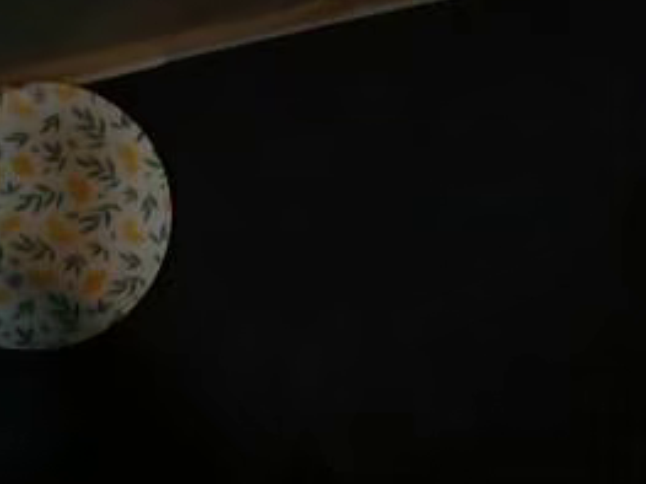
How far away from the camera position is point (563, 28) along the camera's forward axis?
0.73 metres

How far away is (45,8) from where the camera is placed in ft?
1.94

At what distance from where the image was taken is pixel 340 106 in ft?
2.38

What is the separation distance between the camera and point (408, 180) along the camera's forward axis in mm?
715

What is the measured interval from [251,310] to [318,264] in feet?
0.19

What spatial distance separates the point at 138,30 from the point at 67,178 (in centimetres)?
13.5

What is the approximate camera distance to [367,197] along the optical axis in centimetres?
71.4

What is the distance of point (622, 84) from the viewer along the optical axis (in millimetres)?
721

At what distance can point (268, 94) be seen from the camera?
0.73m

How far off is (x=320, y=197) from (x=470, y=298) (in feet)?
0.42

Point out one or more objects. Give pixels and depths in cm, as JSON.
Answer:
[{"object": "dark floor mat", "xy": [558, 251], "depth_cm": 70.3}]

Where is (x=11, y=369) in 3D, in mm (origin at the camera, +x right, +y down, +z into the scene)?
(-218, 90, 710)

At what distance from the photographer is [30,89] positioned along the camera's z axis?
73.3 cm

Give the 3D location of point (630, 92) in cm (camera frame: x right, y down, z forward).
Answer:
(22.4, -11.0, 72.0)

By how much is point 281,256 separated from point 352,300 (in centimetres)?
5.9
